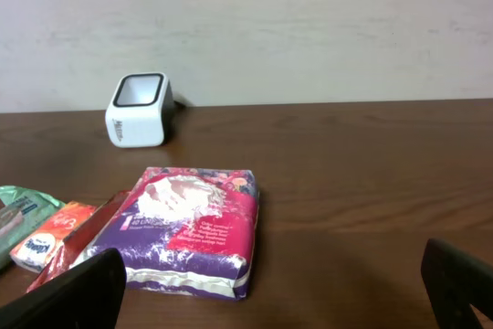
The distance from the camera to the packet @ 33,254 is 265 mm.
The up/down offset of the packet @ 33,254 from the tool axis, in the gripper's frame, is 114 mm down.
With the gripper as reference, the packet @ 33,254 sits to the left.
